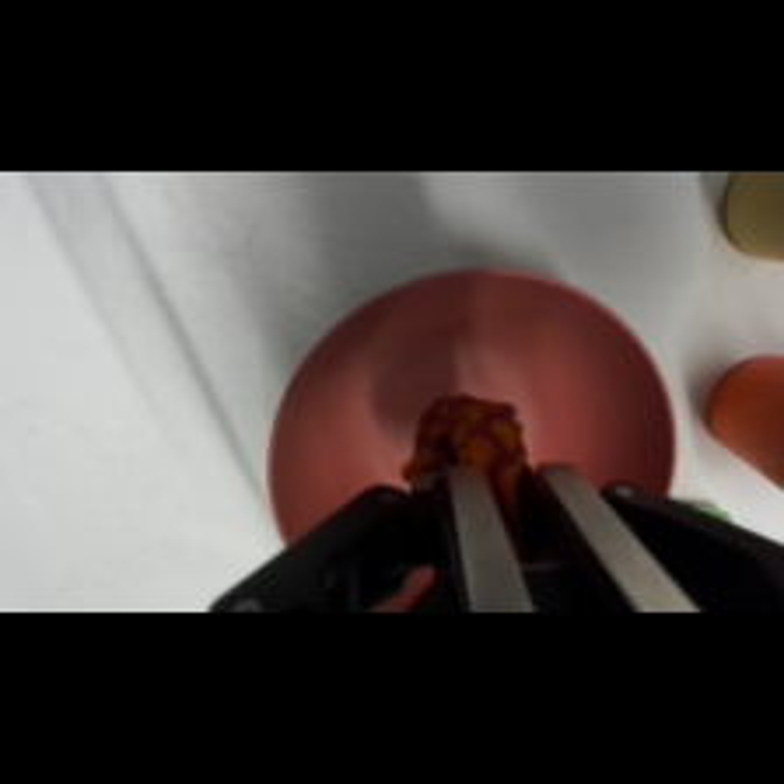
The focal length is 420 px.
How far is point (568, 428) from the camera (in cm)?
22.8
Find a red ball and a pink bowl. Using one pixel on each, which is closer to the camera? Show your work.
Red ball: at (467, 432), depth ≈ 13.4 cm
Pink bowl: at (351, 421), depth ≈ 23.0 cm
Depths: 13.4 < 23.0
Answer: red ball
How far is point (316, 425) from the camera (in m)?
0.205
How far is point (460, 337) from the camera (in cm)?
22.3
